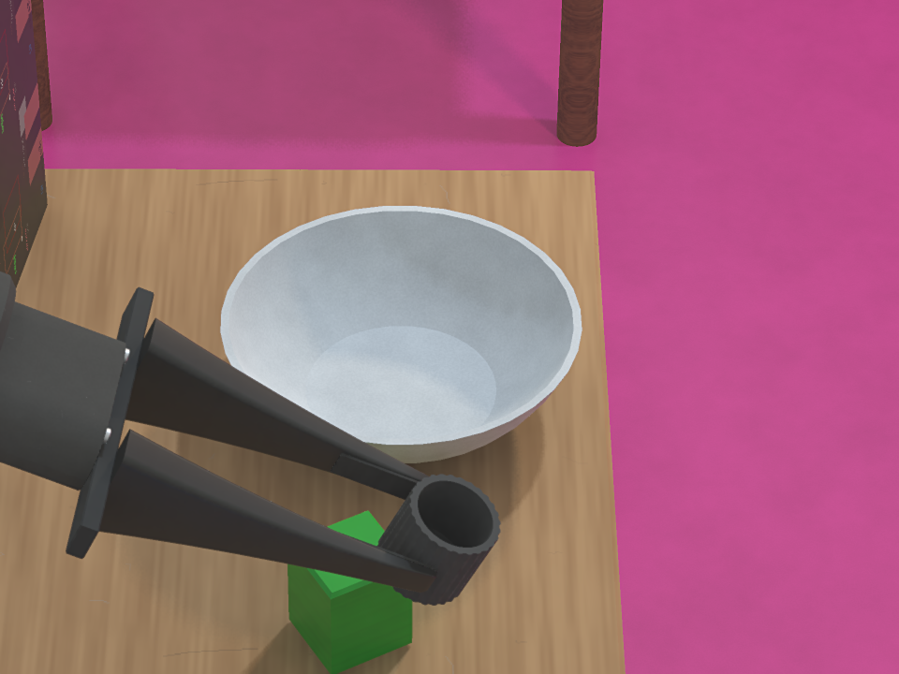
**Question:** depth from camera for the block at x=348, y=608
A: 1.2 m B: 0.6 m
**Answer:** A

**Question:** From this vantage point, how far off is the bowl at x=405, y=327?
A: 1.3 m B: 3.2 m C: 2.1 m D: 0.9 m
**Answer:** A

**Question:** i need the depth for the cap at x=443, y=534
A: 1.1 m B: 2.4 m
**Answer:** A

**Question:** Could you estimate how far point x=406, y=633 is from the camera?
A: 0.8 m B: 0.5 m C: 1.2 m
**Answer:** C

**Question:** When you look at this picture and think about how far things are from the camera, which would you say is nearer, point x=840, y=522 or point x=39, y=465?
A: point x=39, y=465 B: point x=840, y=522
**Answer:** A

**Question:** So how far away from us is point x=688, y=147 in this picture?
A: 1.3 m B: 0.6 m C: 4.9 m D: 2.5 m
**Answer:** D

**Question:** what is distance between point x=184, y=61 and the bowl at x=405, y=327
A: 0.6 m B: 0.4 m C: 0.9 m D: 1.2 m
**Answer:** D

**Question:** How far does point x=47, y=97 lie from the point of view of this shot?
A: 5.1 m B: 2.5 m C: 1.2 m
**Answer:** B

